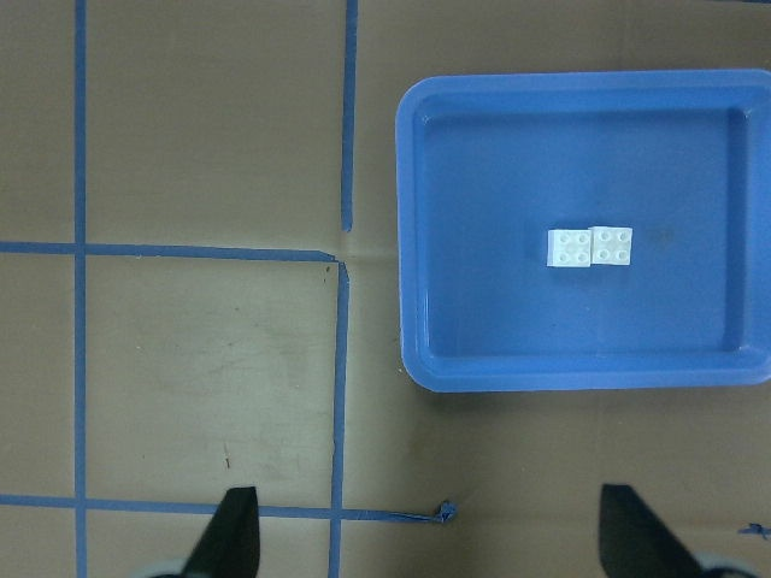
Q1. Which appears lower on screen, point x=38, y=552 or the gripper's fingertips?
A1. Point x=38, y=552.

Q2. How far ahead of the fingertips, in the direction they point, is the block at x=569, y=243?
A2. About 12.8 inches.

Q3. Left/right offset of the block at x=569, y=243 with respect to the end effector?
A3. 5.6 inches right.

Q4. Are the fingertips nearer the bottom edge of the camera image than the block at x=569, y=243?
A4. Yes.

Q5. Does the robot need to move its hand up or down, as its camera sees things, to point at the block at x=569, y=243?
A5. Up.

